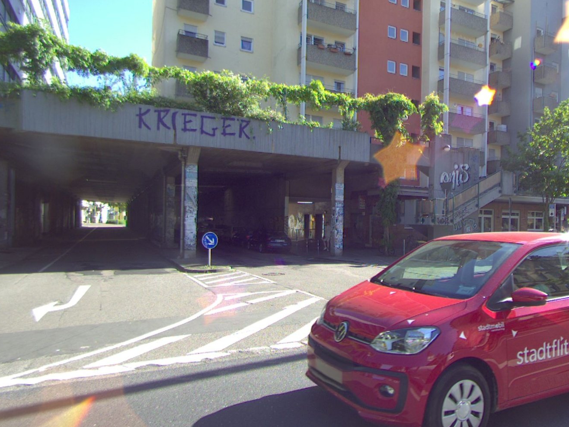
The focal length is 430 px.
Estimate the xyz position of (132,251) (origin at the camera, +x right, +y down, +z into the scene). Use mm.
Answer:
(-7913, 1948, 23502)

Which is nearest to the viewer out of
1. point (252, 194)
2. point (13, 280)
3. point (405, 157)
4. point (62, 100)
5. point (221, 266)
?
point (13, 280)

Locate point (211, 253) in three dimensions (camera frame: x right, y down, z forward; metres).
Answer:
(-3.77, 2.00, 22.86)

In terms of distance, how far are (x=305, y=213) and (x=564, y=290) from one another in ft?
120

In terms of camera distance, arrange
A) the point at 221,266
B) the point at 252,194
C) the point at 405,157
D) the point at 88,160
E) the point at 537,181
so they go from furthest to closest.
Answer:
the point at 252,194 → the point at 88,160 → the point at 537,181 → the point at 405,157 → the point at 221,266

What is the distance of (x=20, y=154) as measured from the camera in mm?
26111

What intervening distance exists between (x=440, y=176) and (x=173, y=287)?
17498 mm

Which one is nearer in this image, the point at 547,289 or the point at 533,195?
the point at 547,289

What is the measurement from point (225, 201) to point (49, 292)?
34.1 metres

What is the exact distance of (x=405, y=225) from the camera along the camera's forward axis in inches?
1105

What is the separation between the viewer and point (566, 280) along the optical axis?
12.8 ft

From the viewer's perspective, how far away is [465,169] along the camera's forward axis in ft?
79.7

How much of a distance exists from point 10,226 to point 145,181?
13.2 metres

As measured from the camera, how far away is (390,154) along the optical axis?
23.0m

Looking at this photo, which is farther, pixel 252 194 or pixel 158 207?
pixel 252 194

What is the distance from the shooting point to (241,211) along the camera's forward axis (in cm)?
3901

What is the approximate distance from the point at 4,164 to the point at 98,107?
390 inches

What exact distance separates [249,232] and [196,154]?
9.11 m

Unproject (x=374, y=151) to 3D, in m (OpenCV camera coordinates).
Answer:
(5.05, -3.33, 23.48)

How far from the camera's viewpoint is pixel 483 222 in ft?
103

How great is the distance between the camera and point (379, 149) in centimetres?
2341

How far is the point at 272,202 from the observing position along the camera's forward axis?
104ft

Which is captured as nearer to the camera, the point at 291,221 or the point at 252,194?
the point at 252,194
